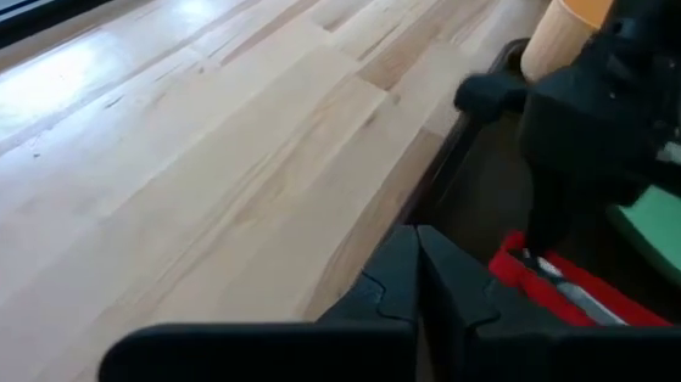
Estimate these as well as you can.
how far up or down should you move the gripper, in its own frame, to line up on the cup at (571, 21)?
The gripper's vertical error to the cup at (571, 21), expressed in its own frame, is 6.8 cm up.
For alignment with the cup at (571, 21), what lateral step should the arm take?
Taken left-right from the claw, the cup at (571, 21) is located 15.0 cm right.
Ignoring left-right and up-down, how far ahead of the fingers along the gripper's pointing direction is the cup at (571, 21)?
Projected onto the approach axis, the distance from the fingertips to the cup at (571, 21) comes to 26.7 cm.
